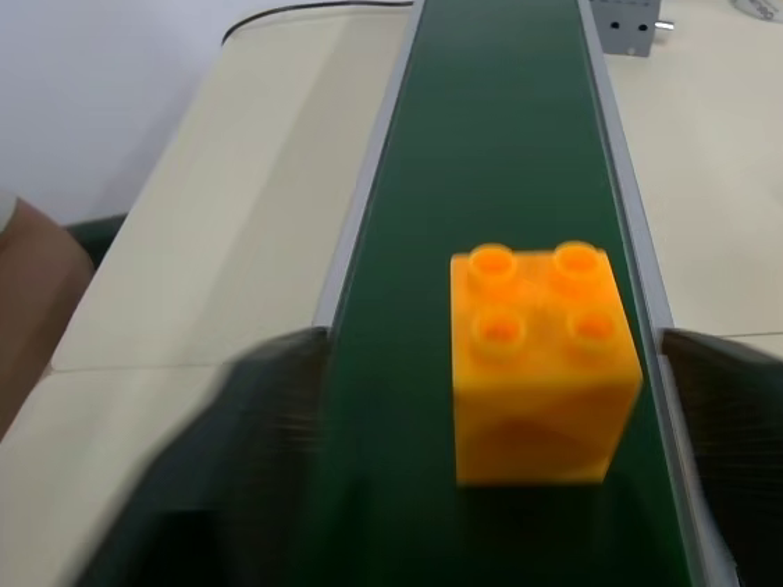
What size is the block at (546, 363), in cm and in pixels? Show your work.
Real size ≈ 4.3 cm
Opposite edges: (544, 252), (549, 483)
Apparent size = √((549 − 544)² + (483 − 252)²) = 231 px
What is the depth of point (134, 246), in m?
0.283
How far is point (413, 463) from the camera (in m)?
0.108
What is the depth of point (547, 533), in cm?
9.9
